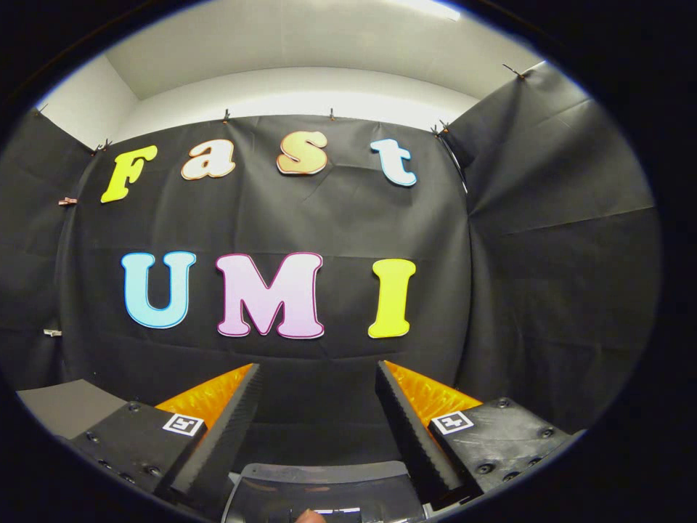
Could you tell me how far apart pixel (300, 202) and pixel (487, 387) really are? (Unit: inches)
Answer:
Looks like 38.0 inches.
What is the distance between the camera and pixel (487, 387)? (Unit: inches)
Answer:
Its depth is about 25.0 inches.
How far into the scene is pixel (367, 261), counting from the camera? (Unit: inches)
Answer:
Depth: 26.7 inches.
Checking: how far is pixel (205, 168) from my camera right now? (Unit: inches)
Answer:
It's 23.7 inches away.
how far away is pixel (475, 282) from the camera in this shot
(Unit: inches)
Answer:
30.0 inches from the camera.
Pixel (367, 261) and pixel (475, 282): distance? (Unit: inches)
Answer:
Around 16.6 inches, point to point.
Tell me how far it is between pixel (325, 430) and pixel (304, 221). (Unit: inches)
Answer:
About 29.3 inches, straight-line.
